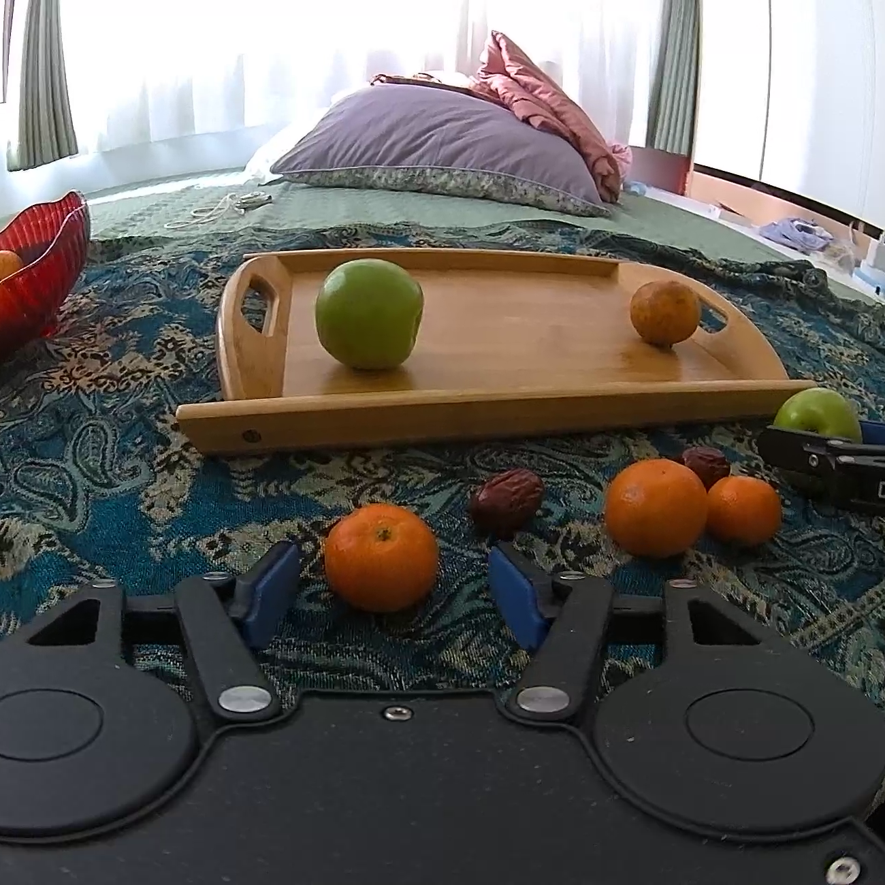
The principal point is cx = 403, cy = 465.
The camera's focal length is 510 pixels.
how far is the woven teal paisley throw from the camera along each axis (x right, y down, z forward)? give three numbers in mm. [-186, 17, 205]
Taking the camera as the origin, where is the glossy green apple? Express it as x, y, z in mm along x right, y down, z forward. [-13, -55, 239]
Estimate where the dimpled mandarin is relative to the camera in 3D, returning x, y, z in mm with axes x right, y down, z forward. [-5, 37, 144]
